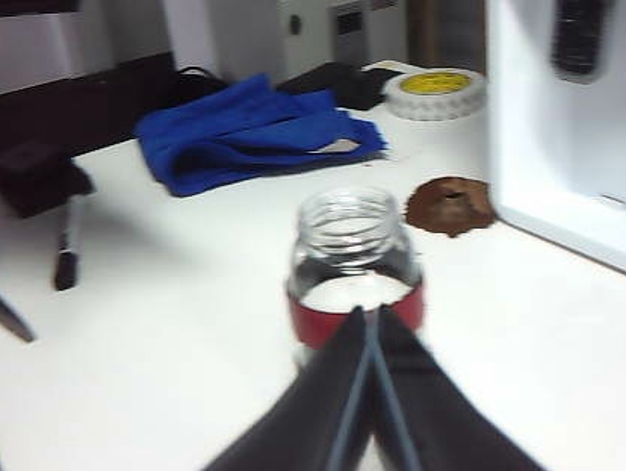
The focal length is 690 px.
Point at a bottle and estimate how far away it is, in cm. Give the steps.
Pixel: (354, 258)
Opposite edges: (291, 275), (412, 252)
Size in pixels = sqrt((412 - 291)^2 + (275 - 252)^2) = 123 px
Real size ≈ 5.5 cm
Distance = focal length * real size / size in pixels = 690 * 5.5 / 123 = 30.9 cm
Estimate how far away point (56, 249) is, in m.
0.574
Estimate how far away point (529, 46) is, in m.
0.479
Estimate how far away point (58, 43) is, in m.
3.674
